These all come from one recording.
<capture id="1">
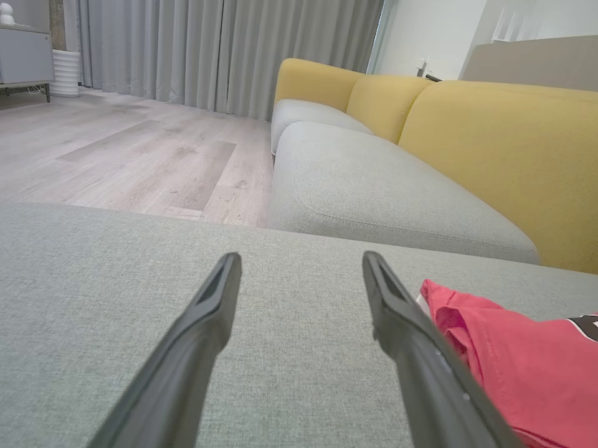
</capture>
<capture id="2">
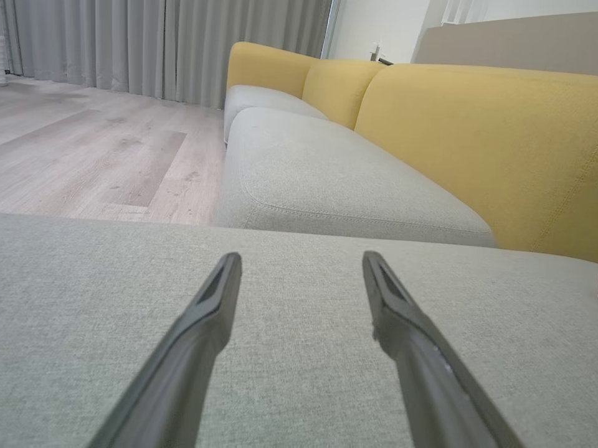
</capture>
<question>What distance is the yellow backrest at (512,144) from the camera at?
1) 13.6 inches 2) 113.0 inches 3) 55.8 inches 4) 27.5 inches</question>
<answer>4) 27.5 inches</answer>
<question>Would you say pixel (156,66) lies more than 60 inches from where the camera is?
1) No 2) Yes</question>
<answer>2) Yes</answer>
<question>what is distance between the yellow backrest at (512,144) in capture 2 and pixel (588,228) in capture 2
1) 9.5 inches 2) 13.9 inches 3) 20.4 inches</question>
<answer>1) 9.5 inches</answer>
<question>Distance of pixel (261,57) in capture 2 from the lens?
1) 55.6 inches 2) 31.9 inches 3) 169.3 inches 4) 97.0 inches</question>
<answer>4) 97.0 inches</answer>
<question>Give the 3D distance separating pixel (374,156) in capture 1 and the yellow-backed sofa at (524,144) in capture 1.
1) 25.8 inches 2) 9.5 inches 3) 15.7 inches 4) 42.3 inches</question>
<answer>3) 15.7 inches</answer>
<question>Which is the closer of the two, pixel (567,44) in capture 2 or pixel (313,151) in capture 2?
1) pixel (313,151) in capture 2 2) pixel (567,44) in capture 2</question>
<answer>1) pixel (313,151) in capture 2</answer>
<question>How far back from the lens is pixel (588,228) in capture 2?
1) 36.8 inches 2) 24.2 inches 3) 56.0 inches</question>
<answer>2) 24.2 inches</answer>
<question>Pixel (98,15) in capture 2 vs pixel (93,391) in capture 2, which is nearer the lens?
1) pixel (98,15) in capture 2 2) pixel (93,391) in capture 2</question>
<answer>2) pixel (93,391) in capture 2</answer>
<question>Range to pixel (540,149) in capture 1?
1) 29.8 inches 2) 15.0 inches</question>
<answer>1) 29.8 inches</answer>
